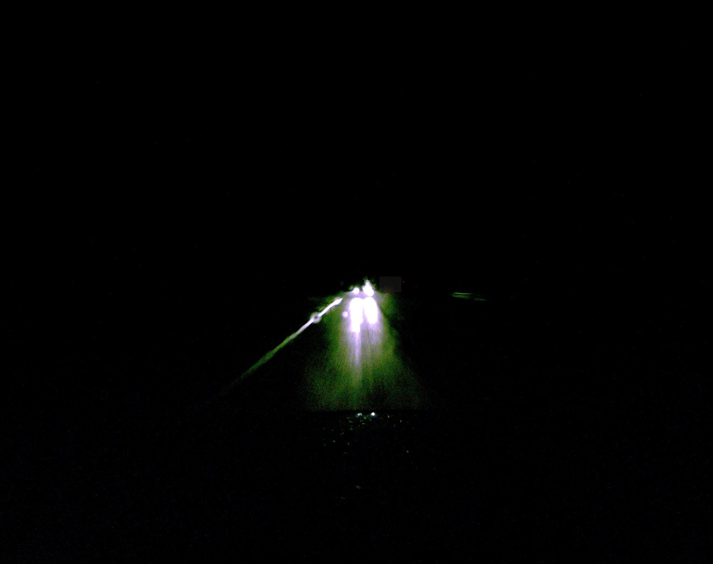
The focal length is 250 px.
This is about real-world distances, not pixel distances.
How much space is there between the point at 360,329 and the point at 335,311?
600 centimetres

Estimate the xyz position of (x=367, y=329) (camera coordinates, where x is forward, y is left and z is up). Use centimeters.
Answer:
(899, -35, -160)

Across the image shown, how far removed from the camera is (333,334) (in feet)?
27.3

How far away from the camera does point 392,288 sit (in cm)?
4067

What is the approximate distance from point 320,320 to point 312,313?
1046 mm

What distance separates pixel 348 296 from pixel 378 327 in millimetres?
20734

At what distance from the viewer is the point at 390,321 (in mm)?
10688

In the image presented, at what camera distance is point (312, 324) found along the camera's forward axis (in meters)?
10.2

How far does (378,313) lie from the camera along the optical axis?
13.3m

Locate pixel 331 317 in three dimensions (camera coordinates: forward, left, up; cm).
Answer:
(1218, 129, -160)

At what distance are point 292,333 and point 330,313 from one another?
6048mm

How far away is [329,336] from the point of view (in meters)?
8.01

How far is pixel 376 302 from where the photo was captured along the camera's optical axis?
68.1 feet

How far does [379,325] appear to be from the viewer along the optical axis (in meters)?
9.58

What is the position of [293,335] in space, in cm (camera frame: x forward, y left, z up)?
(772, 200, -156)

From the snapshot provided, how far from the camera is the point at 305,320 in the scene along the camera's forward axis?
1011cm
